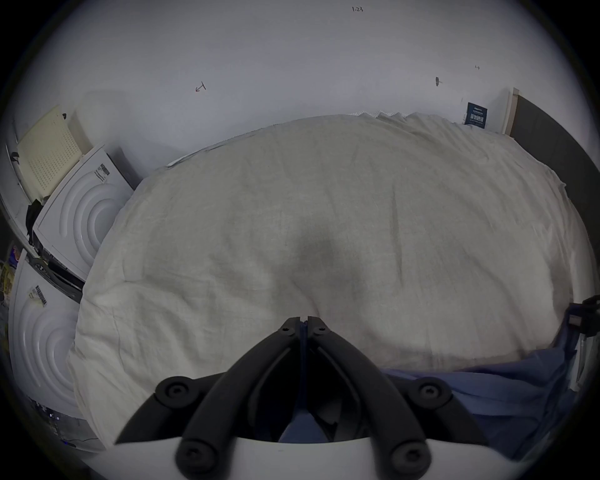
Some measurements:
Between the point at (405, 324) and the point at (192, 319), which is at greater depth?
the point at (192, 319)
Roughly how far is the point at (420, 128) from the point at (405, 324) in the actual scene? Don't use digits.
fifty-six centimetres
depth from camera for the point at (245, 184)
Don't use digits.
thirty-four centimetres
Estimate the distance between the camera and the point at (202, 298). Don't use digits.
twenty-one centimetres
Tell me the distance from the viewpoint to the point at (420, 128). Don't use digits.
forty centimetres
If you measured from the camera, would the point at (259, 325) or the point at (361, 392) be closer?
the point at (361, 392)
